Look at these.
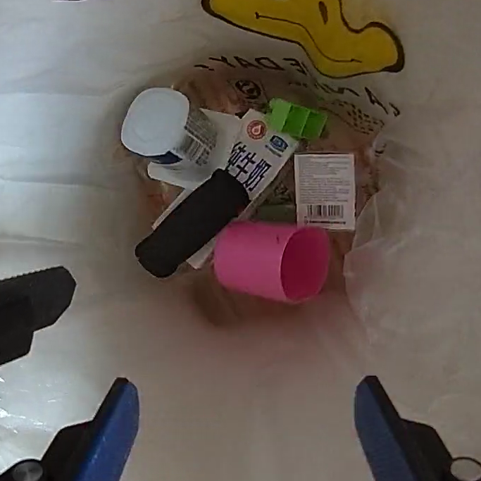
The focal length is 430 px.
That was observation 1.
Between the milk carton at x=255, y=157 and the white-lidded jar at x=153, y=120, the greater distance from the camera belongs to the milk carton.
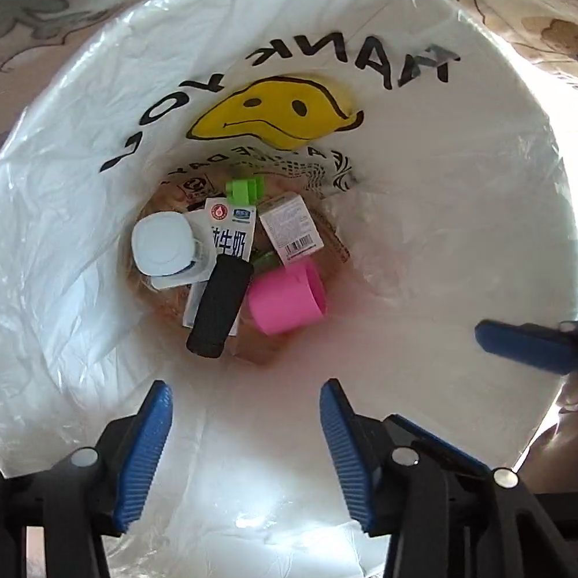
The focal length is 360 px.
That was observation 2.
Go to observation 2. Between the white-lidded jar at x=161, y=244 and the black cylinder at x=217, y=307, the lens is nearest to the white-lidded jar.
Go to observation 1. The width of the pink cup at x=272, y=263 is 2.0 inches.
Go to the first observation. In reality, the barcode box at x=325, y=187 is 1.7 inches wide.
